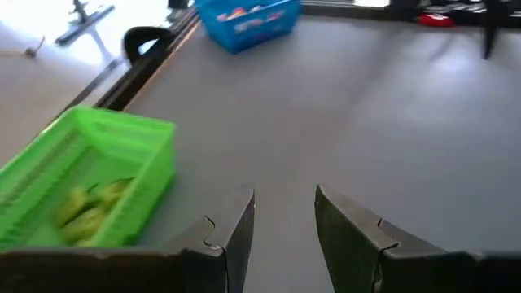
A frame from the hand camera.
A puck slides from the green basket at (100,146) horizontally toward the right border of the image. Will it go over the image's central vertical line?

yes

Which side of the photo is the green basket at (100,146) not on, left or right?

right

